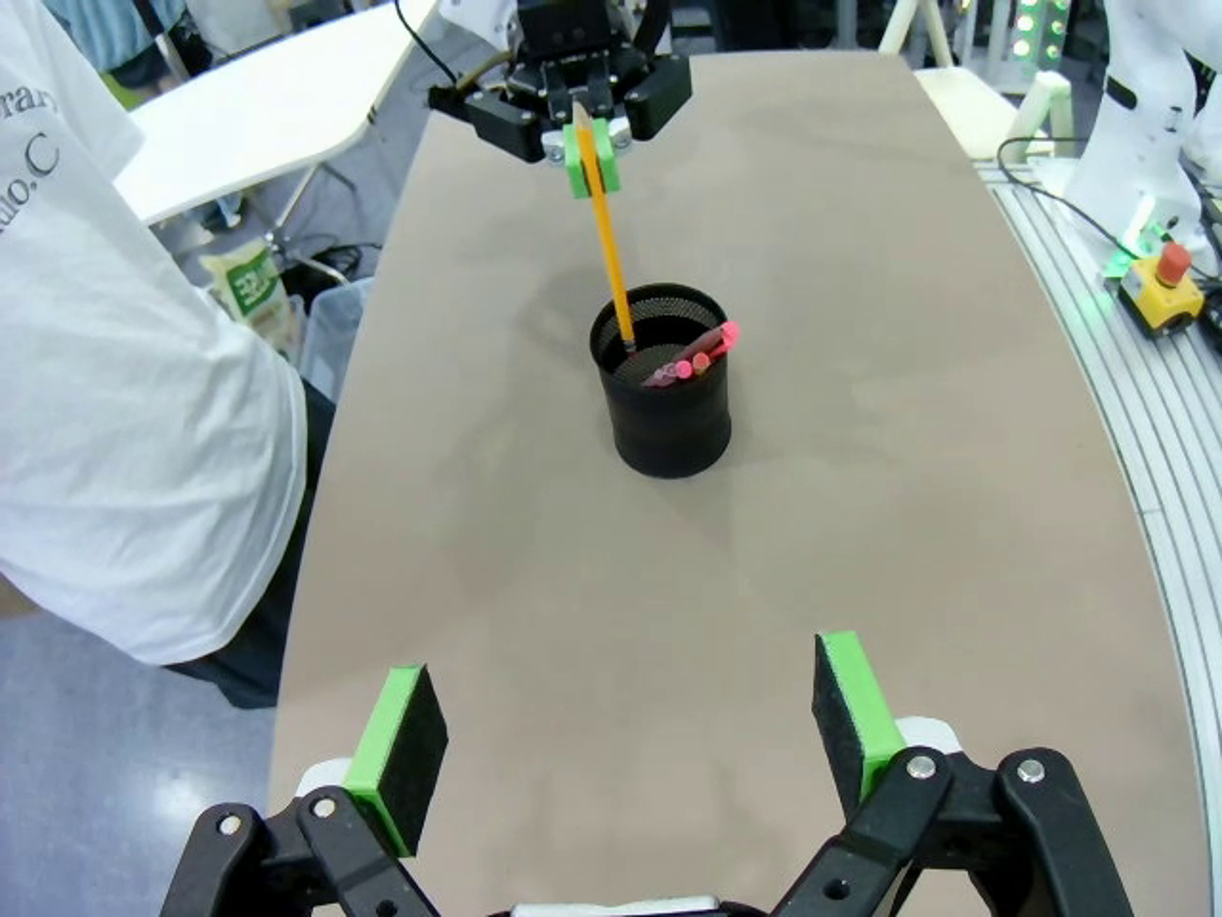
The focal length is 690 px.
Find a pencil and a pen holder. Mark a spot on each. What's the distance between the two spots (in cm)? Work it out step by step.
Pencil: at (579, 113), depth ~ 34.7 cm
Pen holder: at (673, 430), depth ~ 41.9 cm
Gap across the image ~ 18.2 cm
Depth gap = 41.9 - 34.7 = 7.2 cm
Distance = sqrt(gap across the image**2 + depth gap**2) = sqrt(18.2**2 + 7.2**2) = 19.6 cm
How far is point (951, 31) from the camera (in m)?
2.01
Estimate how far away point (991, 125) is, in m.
0.93
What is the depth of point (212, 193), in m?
0.82
